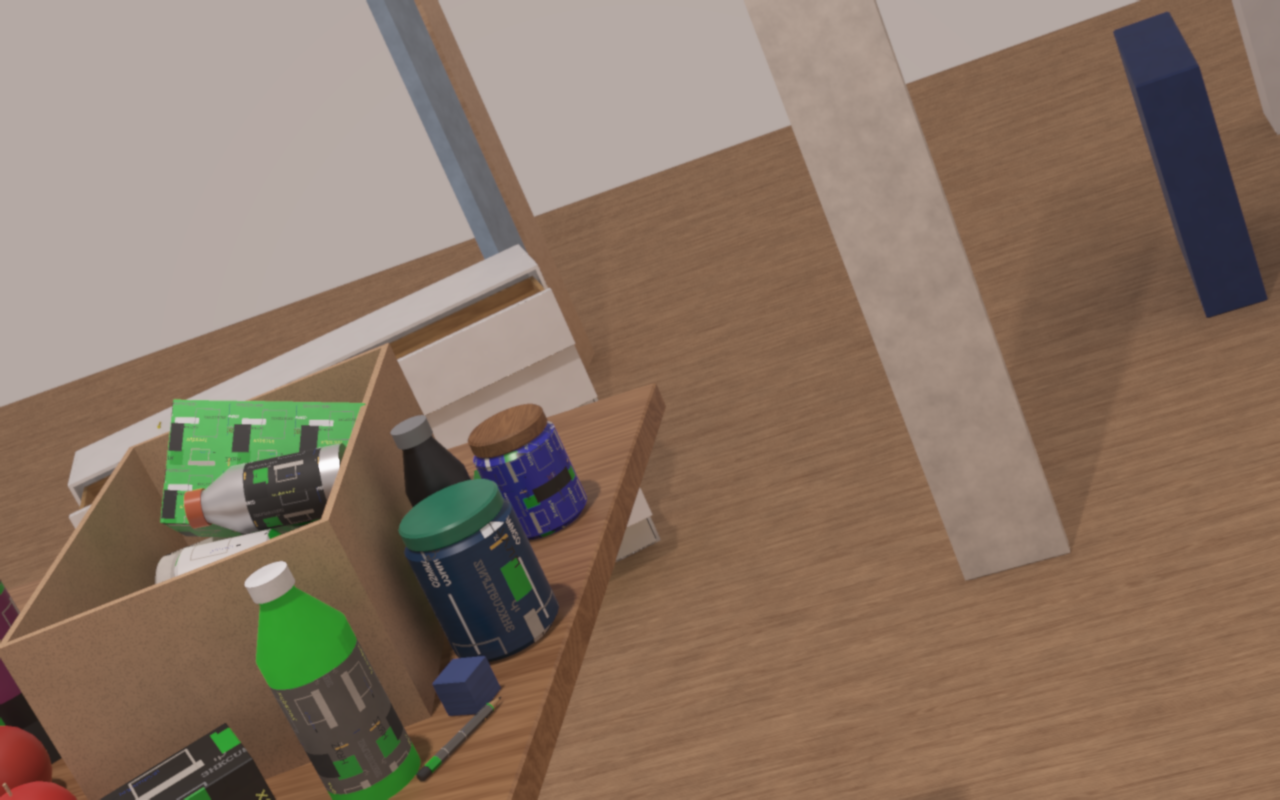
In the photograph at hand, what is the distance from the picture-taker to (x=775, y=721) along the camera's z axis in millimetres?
2585

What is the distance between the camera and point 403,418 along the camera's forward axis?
1.522 metres

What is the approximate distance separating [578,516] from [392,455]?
0.556ft

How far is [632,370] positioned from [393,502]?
2.846 meters

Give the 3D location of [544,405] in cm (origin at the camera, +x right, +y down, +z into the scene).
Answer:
(-16.5, 1.0, 305.1)

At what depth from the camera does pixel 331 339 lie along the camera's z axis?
321.0 cm

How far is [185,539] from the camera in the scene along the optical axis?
1.629m

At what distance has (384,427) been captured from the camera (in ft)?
4.760

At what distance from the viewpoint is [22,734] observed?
1.384 meters

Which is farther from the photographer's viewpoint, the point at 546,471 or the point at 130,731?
the point at 546,471

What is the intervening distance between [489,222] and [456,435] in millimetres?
618

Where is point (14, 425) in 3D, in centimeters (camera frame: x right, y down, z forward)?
(-224.9, 9.2, 633.4)

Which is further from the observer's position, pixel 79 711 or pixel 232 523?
pixel 232 523

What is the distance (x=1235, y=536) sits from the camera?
254.5cm

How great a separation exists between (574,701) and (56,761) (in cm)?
147.2

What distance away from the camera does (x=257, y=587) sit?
45.32 inches

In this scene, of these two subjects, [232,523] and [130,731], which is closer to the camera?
[130,731]
